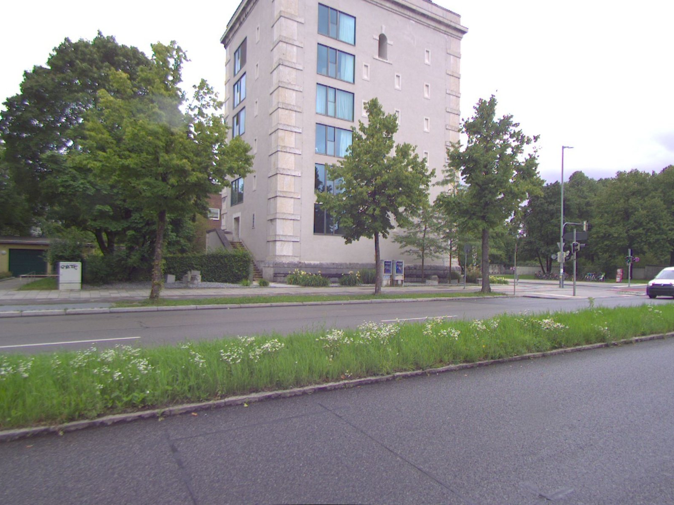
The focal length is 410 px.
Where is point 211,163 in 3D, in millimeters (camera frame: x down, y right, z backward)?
(-2818, -4160, -13616)

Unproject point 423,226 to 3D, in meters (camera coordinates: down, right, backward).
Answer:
(-1.88, 6.35, -30.81)

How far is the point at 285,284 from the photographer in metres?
23.0

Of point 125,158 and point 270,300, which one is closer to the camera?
point 125,158

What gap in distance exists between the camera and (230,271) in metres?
24.6

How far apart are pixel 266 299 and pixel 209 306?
2680mm

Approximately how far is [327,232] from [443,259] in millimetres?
12101

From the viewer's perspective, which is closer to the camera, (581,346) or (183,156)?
(581,346)

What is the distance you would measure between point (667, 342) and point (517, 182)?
15171 mm

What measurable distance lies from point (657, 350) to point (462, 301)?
1006cm

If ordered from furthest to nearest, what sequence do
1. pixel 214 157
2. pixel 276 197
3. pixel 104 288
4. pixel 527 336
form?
pixel 276 197, pixel 104 288, pixel 214 157, pixel 527 336

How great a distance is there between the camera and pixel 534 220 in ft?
199

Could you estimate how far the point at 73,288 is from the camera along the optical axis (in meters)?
17.1

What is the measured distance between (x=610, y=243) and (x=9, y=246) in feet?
220

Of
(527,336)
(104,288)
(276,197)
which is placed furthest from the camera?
(276,197)

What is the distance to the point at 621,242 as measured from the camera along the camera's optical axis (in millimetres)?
55216

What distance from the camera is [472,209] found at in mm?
24304

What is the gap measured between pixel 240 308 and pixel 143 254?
29.1 feet

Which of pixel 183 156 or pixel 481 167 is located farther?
pixel 481 167

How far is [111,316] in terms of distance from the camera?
11.2m

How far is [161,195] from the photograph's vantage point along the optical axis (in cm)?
1414

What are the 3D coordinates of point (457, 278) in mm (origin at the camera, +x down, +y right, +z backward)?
(2031, 9806, -34277)

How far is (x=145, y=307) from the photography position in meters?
13.6
